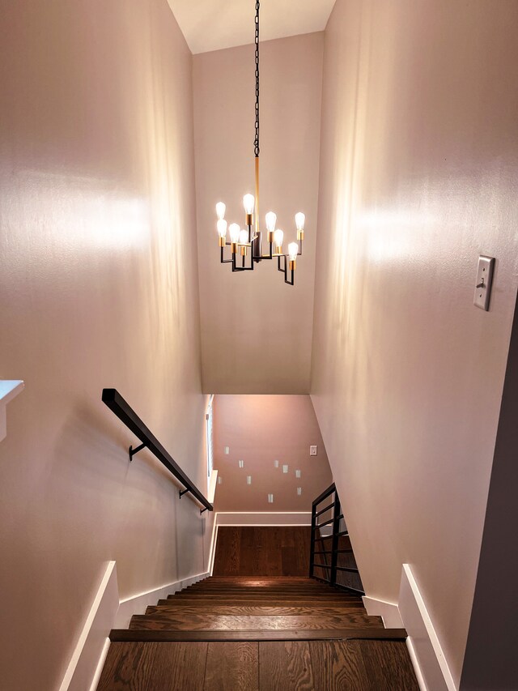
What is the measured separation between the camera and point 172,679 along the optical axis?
1841mm

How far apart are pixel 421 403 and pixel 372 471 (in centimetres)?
91

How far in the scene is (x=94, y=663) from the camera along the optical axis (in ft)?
5.99

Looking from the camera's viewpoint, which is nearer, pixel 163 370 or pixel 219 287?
pixel 163 370

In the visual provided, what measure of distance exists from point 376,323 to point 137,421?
1216mm

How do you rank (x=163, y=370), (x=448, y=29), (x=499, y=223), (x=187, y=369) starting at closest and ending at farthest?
(x=499, y=223) < (x=448, y=29) < (x=163, y=370) < (x=187, y=369)

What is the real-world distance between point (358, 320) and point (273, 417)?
175 inches

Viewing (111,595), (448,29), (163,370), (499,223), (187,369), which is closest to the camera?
(499,223)

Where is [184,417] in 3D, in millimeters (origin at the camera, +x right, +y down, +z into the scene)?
(-598, 575, 4363)

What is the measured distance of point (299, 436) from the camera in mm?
7434

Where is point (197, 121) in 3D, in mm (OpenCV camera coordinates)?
(-524, -1914, 4684)

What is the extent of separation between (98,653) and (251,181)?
3.91 meters

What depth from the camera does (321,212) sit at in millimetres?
4699

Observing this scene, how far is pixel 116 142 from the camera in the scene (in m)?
2.26

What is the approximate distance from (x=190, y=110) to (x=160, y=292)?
203 cm

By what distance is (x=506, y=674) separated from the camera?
1.53 m

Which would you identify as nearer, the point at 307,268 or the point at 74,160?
the point at 74,160

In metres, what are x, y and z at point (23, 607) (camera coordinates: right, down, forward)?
(-0.57, 0.63, 1.33)

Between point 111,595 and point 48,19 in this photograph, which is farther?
point 111,595

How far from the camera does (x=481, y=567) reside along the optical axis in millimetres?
1418

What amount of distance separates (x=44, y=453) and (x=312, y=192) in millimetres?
3928

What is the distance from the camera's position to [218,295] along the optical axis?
17.2ft

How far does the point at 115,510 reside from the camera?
7.20 feet
